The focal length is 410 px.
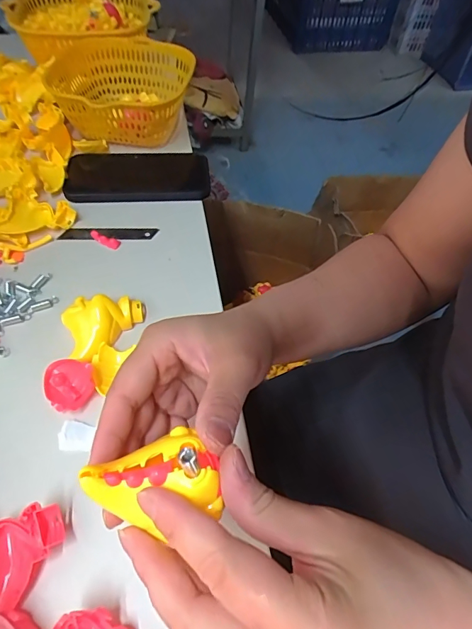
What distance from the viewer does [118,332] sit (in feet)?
1.167

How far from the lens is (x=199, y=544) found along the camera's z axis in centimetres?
15.3

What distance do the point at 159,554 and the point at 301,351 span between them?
0.574 ft

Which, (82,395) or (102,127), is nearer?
(82,395)

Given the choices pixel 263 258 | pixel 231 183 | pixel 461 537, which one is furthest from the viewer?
pixel 231 183

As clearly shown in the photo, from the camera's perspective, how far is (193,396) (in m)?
0.268

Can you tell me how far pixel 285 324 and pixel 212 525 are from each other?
155 millimetres

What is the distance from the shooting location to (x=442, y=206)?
1.036 feet

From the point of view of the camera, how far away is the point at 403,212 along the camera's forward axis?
1.216ft

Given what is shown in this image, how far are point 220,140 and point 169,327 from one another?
170.1cm

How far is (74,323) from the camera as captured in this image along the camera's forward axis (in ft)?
1.158

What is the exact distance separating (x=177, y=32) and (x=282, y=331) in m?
1.623

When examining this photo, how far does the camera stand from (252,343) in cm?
23.8

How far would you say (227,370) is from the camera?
220mm

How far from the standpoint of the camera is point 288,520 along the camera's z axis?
0.172 meters

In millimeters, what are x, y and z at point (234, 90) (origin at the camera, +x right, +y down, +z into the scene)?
(-5, -1041, 1904)

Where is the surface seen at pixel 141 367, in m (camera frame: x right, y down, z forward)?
(-0.051, 0.028, 0.221)

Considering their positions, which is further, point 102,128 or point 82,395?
point 102,128

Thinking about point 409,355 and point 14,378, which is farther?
point 409,355

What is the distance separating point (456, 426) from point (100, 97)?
0.596 meters

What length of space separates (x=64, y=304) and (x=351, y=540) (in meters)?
0.316

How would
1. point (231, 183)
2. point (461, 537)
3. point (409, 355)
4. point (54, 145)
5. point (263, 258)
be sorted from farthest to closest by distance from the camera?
point (231, 183), point (263, 258), point (54, 145), point (409, 355), point (461, 537)

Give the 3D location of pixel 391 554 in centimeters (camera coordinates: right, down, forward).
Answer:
(6.2, 9.6, 16.4)
